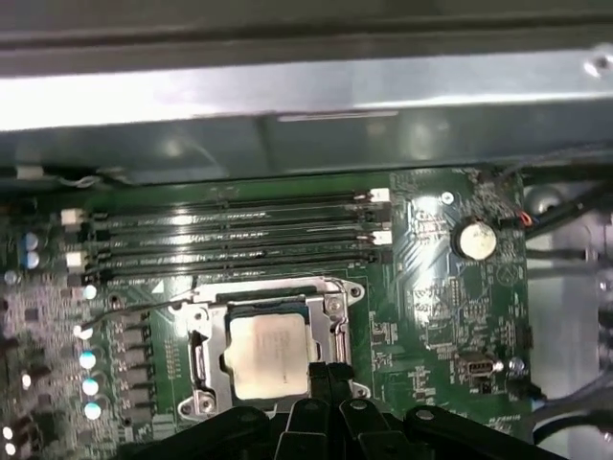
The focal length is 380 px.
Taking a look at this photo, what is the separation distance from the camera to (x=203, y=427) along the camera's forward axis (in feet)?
0.322

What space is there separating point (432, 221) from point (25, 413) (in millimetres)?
236

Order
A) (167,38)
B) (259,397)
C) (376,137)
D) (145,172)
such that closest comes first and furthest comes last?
(167,38), (376,137), (145,172), (259,397)

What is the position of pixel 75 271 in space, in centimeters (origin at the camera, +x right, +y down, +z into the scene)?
(-10.8, 1.8, 17.8)

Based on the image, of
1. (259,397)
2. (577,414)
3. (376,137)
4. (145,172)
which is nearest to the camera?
(376,137)

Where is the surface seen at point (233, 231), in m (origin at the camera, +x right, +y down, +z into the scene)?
(-0.037, -0.001, 0.197)

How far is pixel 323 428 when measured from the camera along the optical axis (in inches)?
3.95

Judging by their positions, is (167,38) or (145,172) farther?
(145,172)

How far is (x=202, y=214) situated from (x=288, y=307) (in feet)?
0.214

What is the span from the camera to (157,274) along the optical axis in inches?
7.74

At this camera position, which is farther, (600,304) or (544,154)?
(600,304)

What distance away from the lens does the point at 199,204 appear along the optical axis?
0.195 metres

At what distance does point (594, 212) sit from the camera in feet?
0.738

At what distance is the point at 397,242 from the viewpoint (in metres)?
0.203

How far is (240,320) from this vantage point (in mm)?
192

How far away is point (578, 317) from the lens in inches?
8.84

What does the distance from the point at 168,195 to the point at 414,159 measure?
123 millimetres

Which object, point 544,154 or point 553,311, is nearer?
point 544,154

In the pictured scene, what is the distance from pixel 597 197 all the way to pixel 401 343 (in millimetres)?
138

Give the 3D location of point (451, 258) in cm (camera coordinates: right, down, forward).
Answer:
(8.0, 1.3, 20.5)

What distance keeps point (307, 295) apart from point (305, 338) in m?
0.022

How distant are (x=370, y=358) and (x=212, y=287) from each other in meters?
0.093

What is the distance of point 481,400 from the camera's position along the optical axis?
209 millimetres
